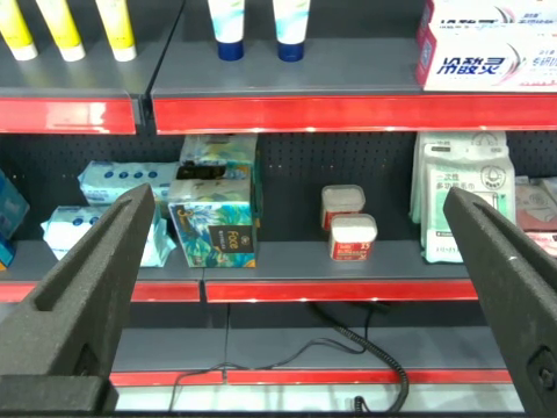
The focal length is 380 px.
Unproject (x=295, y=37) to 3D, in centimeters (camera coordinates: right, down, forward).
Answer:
(2.0, -20.6, 45.7)

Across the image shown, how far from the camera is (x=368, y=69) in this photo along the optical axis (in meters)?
0.459

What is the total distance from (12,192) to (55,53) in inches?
16.94

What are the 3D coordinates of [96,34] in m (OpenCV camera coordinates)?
(-0.255, -0.245, 0.528)

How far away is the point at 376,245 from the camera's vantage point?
0.769 m

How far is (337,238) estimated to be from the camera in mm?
695

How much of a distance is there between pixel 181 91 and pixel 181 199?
8.19 inches

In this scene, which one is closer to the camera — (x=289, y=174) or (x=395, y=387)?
(x=289, y=174)

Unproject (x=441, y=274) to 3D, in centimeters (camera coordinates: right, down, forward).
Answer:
(30.9, 12.4, 71.8)

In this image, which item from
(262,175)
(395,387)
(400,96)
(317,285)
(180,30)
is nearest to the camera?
(400,96)

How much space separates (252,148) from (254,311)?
525mm

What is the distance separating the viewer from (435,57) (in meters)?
0.407

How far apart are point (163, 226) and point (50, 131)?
288 mm

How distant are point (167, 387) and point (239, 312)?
270 millimetres

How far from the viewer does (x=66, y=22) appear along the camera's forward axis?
0.449 metres

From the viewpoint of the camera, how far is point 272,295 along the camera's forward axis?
2.327 feet

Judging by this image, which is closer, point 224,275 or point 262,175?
point 224,275

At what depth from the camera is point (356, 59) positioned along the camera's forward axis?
476 mm

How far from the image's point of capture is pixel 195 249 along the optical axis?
673mm

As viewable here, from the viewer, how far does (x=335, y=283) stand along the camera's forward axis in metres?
0.703

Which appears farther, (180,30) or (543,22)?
(180,30)

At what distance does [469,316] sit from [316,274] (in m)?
0.598

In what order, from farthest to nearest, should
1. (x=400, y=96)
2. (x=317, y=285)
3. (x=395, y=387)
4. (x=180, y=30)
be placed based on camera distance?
(x=395, y=387)
(x=317, y=285)
(x=180, y=30)
(x=400, y=96)
